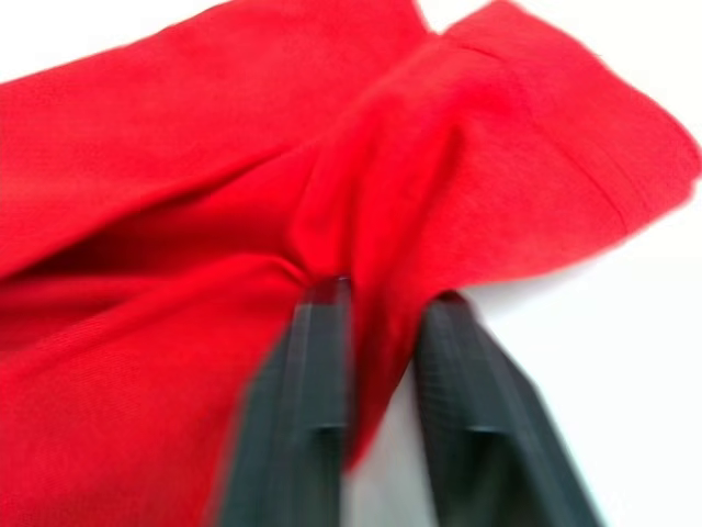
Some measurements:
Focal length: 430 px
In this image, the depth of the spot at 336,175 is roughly 4 inches.
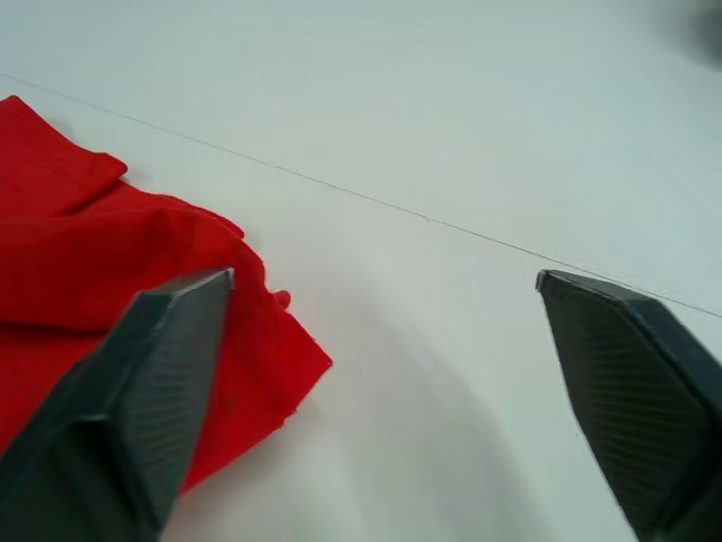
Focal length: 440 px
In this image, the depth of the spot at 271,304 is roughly 4 inches.
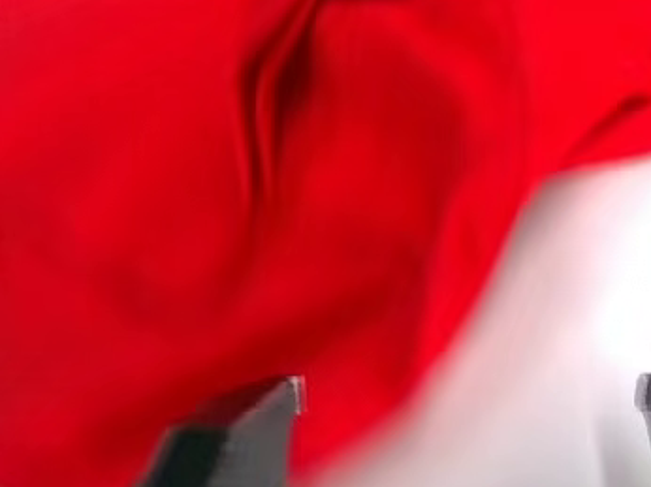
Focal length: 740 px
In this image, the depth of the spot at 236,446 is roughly 3 inches.
